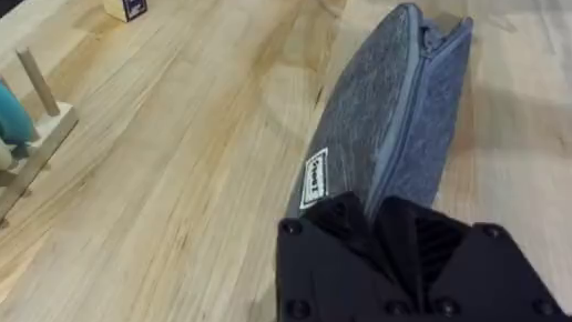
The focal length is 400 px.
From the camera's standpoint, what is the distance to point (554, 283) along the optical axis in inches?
10.53

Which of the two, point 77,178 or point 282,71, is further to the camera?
point 282,71

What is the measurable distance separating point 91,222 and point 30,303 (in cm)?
5.7

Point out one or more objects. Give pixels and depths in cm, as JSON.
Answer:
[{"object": "bag", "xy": [395, 113], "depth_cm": 22.2}]

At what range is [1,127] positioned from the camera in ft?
0.769

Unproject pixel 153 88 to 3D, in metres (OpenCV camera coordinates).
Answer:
(-0.113, -0.062, 0.343)

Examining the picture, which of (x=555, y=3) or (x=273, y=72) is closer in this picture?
(x=273, y=72)

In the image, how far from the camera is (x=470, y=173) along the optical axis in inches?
12.60

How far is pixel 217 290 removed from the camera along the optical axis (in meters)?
0.239

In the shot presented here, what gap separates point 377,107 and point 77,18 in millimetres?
323

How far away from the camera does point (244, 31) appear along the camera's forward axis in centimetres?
40.7

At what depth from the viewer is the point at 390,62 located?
24.9 cm

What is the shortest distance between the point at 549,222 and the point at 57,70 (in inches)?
16.13

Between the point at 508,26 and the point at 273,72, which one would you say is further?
the point at 508,26

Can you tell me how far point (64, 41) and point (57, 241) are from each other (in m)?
0.211

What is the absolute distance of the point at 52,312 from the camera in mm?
219

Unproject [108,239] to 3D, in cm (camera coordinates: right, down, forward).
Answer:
(-11.3, 5.0, 25.1)

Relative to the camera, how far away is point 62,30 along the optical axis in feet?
1.245
